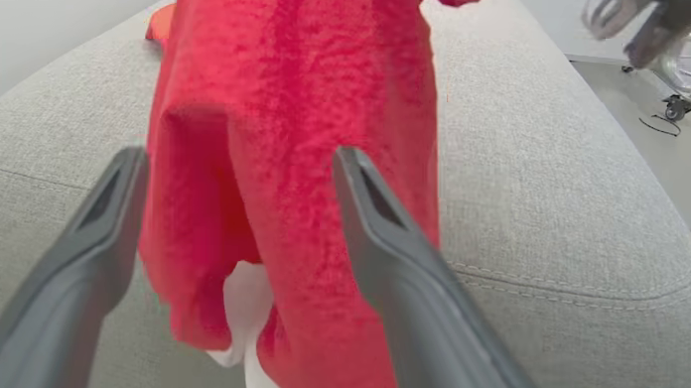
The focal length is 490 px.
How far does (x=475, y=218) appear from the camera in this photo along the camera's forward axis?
29.6cm

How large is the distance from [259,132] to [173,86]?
0.094 feet

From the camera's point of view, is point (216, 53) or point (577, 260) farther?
point (577, 260)

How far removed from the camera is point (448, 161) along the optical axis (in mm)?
322

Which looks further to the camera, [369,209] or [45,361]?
[369,209]

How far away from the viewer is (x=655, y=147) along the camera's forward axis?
1.308m

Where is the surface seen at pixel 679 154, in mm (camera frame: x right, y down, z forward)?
(778, -100, 1290)

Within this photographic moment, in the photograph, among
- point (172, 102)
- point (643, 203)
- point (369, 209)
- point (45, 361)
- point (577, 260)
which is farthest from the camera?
point (643, 203)

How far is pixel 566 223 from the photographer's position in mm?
303

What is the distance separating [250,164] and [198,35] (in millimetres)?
41

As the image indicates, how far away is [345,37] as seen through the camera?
145 millimetres

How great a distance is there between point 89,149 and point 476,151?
10.04 inches

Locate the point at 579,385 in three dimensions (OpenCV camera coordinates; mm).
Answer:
(115, 95, 283)

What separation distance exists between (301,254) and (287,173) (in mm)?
23

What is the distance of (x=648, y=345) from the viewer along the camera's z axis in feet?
0.932

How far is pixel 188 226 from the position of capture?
14.9cm

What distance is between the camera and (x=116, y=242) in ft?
0.255

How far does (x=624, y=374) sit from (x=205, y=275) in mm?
230

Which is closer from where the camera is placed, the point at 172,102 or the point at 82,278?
the point at 82,278

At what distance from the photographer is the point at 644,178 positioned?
362mm

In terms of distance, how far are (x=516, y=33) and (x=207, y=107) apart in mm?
495

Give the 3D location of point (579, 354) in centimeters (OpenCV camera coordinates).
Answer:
(11.5, 7.9, 28.1)

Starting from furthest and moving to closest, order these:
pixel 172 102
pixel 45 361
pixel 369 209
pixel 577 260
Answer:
pixel 577 260 → pixel 172 102 → pixel 369 209 → pixel 45 361
